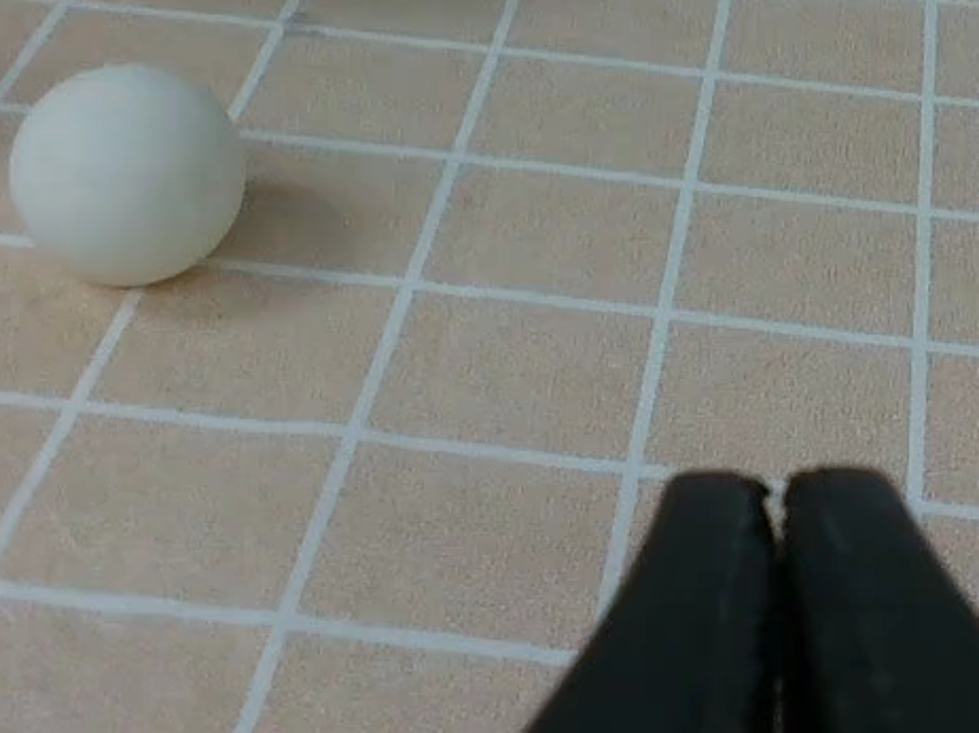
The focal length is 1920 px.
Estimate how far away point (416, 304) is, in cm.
35.3
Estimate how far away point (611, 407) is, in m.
0.335
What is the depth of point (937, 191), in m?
0.390
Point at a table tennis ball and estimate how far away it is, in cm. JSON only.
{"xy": [130, 155], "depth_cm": 33.0}
